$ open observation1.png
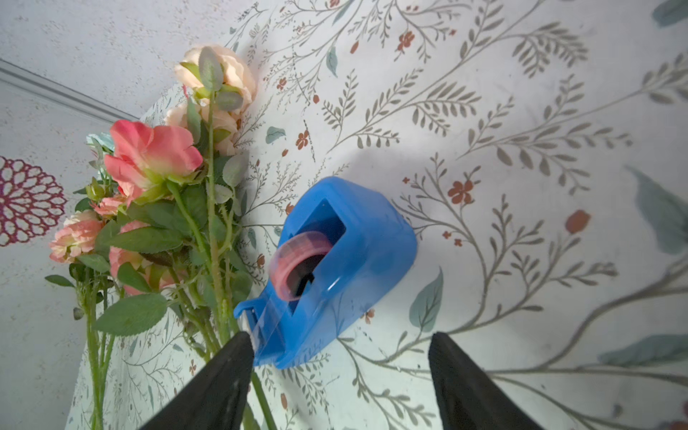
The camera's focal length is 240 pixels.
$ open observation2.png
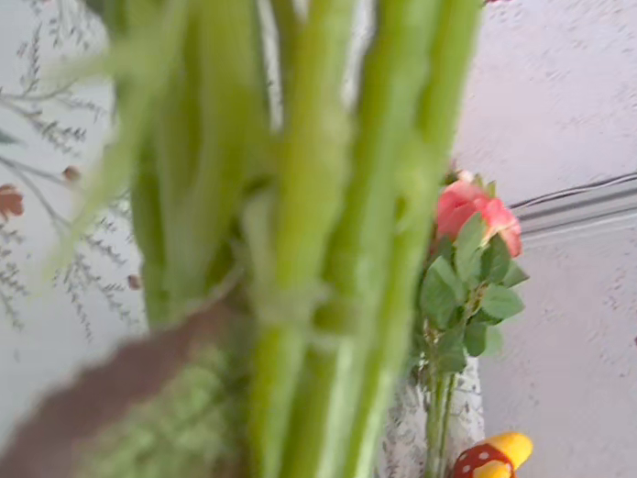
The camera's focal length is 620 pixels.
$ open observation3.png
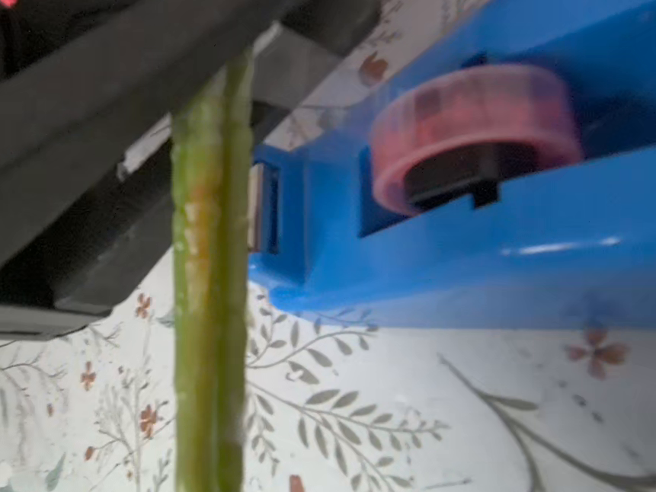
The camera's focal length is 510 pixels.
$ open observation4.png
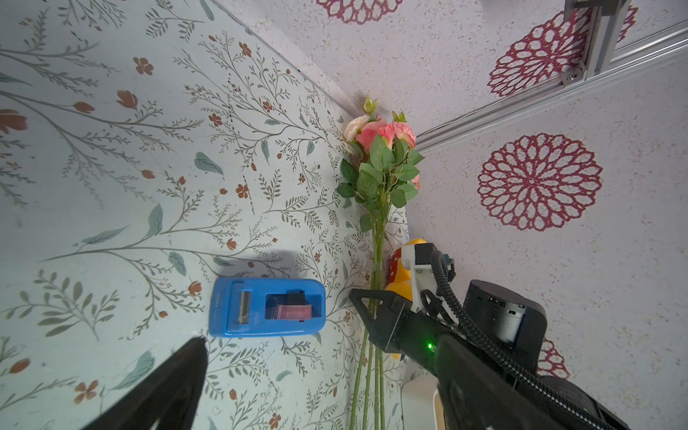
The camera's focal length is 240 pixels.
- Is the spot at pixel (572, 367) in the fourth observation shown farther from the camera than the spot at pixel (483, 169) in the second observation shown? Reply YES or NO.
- NO
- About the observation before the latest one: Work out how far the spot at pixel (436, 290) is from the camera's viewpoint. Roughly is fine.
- 4 in
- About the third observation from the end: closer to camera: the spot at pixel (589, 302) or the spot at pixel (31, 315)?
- the spot at pixel (31, 315)
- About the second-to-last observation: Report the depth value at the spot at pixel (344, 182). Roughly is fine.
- 5 in
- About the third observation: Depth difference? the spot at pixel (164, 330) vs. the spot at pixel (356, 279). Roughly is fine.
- 4 in
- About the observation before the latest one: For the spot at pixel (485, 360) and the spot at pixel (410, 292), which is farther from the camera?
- the spot at pixel (485, 360)
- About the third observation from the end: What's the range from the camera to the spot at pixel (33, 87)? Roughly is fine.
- 11 in
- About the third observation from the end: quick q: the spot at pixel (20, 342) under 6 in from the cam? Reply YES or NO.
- NO
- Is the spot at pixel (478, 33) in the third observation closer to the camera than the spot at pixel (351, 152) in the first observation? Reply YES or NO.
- YES
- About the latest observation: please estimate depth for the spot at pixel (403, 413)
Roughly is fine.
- 17 in
